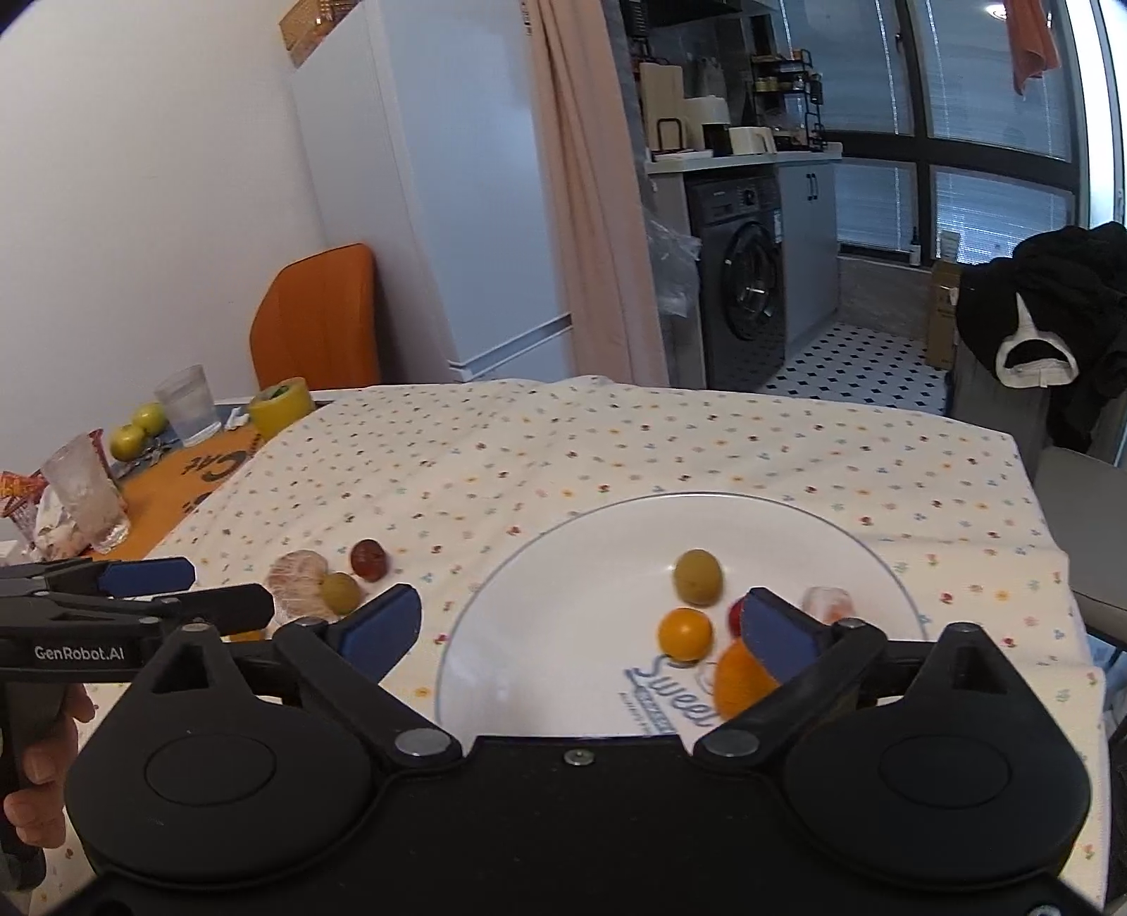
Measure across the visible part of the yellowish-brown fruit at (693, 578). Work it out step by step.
Physical span: about 2.5 cm
Edges: (673, 578), (723, 578)
Apparent span = 723 - 673 = 50 px
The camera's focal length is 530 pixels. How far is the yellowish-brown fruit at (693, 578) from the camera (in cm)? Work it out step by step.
Distance from the camera = focal length * physical span / apparent span = 530 * 2.5 / 50 = 26.5 cm
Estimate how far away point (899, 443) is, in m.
0.349
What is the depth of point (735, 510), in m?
0.270
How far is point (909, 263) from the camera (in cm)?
205.0
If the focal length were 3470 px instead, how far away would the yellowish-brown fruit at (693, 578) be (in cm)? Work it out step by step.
Distance from the camera = focal length * physical span / apparent span = 3470 * 2.5 / 50 = 173.5 cm
